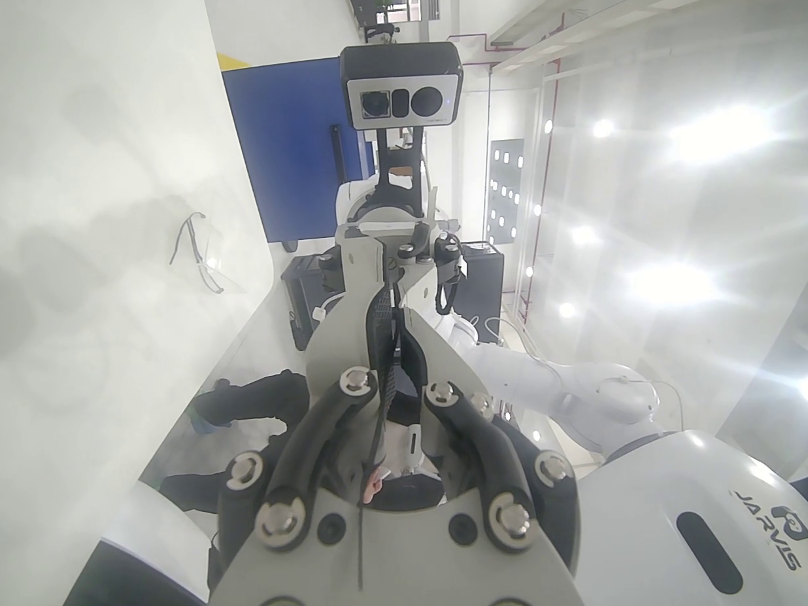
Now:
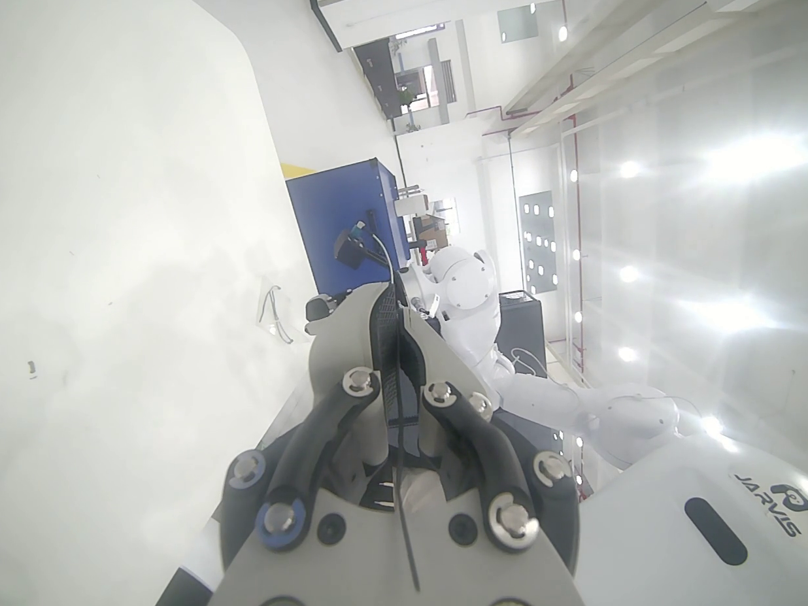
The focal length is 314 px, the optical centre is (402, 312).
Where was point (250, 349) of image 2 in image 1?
[154, 304]
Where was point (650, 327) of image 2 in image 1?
[592, 289]
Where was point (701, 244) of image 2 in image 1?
[655, 215]
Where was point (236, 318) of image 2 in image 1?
[127, 258]
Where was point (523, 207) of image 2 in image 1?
[494, 153]
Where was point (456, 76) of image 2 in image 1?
out of view
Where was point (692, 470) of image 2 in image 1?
[686, 477]
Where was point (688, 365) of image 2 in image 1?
[620, 327]
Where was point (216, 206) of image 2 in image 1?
[93, 80]
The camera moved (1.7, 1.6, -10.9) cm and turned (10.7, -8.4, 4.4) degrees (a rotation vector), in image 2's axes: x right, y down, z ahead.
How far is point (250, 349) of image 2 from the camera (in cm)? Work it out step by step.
Same point in image 1: (154, 304)
Lens distortion: too large to triangulate
Estimated depth: about 42.9 cm
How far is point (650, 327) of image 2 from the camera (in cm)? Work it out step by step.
Same point in image 1: (592, 289)
Lens distortion: too large to triangulate
Estimated depth: about 438.2 cm
